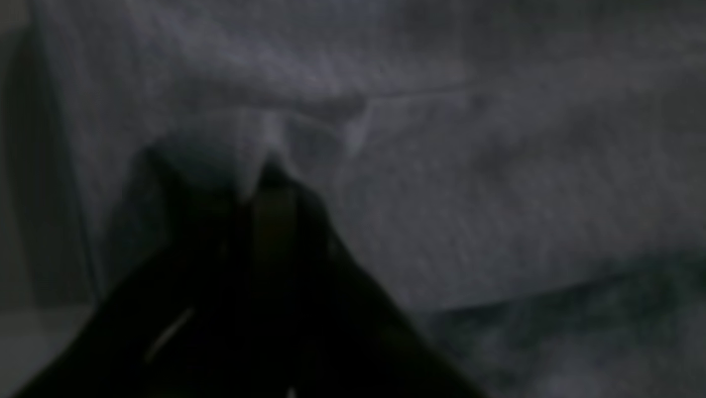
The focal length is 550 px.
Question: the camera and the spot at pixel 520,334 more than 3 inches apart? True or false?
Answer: true

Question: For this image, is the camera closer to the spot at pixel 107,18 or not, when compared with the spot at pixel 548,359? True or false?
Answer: true

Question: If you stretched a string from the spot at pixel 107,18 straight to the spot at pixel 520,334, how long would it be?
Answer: ~5.6 inches

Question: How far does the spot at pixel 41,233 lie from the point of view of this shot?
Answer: ~5.0 inches

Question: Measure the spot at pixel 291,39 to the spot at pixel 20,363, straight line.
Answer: ~4.2 inches

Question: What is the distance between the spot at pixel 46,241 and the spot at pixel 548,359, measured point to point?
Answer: ~5.8 inches

